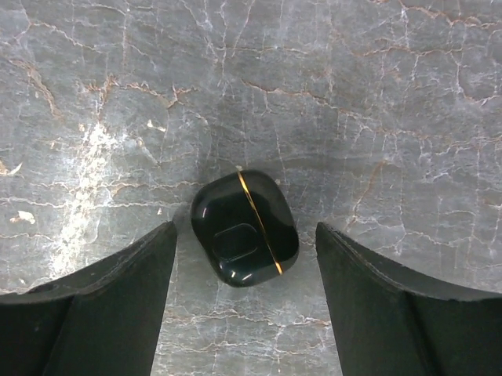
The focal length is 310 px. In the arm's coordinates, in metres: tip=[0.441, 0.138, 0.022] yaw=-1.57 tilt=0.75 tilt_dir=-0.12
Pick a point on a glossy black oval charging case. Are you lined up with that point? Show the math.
Glossy black oval charging case: at (243, 223)
Spot straight below the gripper: (245, 231)
Error right in the picture ~ -0.002 m
Error up in the picture ~ 0.007 m
Picture right, in the arm's axes = (cos(yaw), sin(yaw)) = (cos(-1.57), sin(-1.57)) = (0.001, -1.000)
Picture up, in the arm's axes = (-sin(yaw), cos(yaw)) = (1.000, 0.001)
Move = error right * picture right + error up * picture up = -0.002 * (0.001, -1.000) + 0.007 * (1.000, 0.001) = (0.007, 0.002) m
Goal = tip + move = (0.441, 0.138) + (0.007, 0.002) = (0.448, 0.140) m
Length of the move = sqrt(0.007**2 + 0.002**2) = 0.007 m
Lined up (within 0.02 m)? 0.007 < 0.02, so yes
